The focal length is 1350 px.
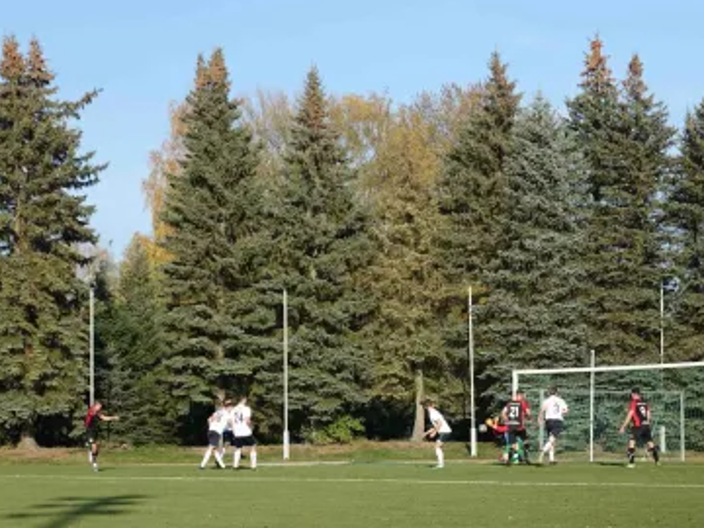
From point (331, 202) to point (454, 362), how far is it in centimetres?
974

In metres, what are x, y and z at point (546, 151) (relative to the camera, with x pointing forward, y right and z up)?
(62.29, 8.98, 5.19)

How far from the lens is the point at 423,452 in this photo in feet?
180

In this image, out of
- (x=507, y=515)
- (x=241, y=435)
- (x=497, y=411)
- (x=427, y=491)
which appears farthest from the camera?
(x=497, y=411)

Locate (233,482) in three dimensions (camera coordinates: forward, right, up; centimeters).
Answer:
(3061, -270, -498)

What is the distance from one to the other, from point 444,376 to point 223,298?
11.4m

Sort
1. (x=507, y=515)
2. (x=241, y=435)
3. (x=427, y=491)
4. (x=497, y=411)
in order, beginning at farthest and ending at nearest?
(x=497, y=411), (x=241, y=435), (x=427, y=491), (x=507, y=515)

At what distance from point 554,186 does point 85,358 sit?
79.5 feet

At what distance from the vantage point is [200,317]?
6498 cm

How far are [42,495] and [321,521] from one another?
9491 mm

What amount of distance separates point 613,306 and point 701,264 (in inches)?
170

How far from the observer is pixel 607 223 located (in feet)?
207

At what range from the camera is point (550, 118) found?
62.9 m

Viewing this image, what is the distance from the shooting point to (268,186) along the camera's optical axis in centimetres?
7032

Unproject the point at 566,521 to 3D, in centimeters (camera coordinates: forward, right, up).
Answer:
(1731, 277, -333)

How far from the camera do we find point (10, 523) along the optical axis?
18.7 metres

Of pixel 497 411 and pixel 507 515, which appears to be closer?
pixel 507 515

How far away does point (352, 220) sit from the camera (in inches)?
2573

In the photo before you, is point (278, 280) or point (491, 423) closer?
point (491, 423)

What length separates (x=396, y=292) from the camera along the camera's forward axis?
65.6 metres

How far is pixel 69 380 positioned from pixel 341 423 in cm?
1308

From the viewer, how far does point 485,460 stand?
153ft

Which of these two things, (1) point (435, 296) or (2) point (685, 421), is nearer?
(2) point (685, 421)
